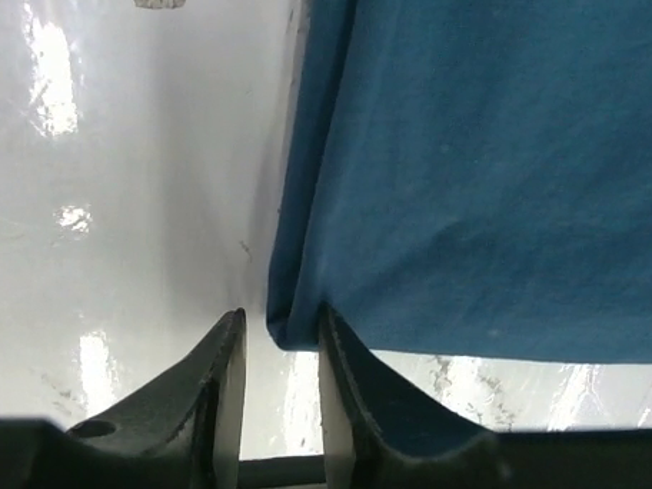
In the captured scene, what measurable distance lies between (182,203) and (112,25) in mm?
42

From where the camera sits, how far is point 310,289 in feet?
0.479

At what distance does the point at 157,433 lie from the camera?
0.071 m

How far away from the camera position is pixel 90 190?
126 mm

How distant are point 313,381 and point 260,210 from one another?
6.0cm

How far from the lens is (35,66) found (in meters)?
0.111

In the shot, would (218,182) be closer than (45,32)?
No

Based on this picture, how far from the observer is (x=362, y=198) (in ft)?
0.454

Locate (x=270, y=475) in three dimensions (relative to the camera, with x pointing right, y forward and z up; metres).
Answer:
(-0.019, 0.188, -0.079)

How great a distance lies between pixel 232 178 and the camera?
0.133m

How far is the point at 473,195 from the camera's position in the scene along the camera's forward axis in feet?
0.476

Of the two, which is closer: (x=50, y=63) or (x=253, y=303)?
(x=50, y=63)

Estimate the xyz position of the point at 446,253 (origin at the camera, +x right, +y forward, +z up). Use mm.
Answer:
(32, 151, -2)

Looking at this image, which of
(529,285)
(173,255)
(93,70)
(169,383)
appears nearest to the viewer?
(169,383)

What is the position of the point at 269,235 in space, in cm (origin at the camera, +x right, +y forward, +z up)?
(-1.5, 14.3, 0.2)

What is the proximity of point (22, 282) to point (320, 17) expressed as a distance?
9.5 centimetres

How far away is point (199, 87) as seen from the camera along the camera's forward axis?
0.398 feet

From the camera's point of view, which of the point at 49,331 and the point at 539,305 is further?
the point at 539,305

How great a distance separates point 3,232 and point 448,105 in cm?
10.8

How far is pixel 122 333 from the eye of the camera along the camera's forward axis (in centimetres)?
14.7

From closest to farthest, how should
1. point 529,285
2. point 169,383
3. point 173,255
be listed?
1. point 169,383
2. point 173,255
3. point 529,285

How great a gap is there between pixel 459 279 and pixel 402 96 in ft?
0.177

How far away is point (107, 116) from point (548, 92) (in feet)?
0.331
